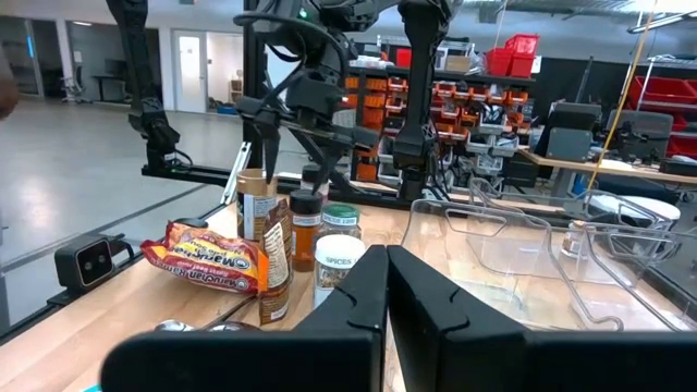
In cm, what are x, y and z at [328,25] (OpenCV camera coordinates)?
(-2.8, -21.3, 43.2)

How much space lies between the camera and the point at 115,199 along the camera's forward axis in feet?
9.332

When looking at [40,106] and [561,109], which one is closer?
[561,109]

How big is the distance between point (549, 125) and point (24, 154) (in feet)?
16.526

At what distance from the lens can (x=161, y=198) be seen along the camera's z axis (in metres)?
2.952

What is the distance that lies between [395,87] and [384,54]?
44.9 centimetres

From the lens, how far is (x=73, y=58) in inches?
178.95

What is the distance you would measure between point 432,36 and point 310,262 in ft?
1.512

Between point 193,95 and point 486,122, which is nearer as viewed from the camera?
point 486,122

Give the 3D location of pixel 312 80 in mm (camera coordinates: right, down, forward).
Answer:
(-43, -129, 384)

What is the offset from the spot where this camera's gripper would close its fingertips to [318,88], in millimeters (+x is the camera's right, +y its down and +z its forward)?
(-46, -138, 275)

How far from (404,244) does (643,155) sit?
2.672 metres

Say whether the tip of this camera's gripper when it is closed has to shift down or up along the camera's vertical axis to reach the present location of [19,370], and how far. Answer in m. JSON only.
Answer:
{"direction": "down", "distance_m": 0.124}

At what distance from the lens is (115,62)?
4.623 meters

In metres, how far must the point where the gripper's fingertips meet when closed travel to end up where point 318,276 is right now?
0.218

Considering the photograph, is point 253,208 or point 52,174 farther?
point 52,174

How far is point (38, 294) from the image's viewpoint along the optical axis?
5.409ft

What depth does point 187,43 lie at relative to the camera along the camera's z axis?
15.129ft

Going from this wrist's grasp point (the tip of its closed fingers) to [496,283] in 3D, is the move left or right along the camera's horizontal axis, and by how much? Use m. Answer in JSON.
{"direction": "right", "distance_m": 0.195}

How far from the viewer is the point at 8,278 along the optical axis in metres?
1.746

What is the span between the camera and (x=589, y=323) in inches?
16.42

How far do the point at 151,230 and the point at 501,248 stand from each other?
2479 mm

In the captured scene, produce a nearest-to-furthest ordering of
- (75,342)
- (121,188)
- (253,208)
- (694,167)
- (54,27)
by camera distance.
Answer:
(75,342) < (253,208) < (694,167) < (121,188) < (54,27)

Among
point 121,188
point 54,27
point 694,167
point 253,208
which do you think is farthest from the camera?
point 54,27

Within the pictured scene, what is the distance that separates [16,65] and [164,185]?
3020 millimetres

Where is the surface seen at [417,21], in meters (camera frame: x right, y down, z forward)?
(0.122, -0.321, 0.634)

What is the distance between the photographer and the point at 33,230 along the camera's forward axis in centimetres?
224.1
